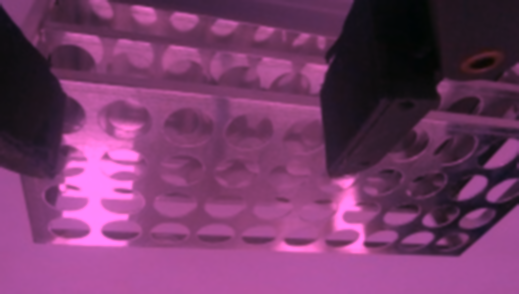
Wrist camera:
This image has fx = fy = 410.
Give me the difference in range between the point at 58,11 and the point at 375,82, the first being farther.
Roughly 0.092 m.
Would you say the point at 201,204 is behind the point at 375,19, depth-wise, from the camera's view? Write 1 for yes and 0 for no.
1
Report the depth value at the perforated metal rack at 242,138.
I'd estimate 0.159 m.
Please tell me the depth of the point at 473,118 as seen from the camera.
Roughly 0.176 m from the viewpoint.
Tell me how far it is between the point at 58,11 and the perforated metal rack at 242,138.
Approximately 0.096 m.
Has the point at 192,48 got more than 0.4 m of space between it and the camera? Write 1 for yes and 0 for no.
0
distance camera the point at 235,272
Estimated at 0.385 m.
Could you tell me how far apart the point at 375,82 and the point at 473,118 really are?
0.124 m or so.
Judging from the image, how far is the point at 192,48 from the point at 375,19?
It's about 0.098 m.
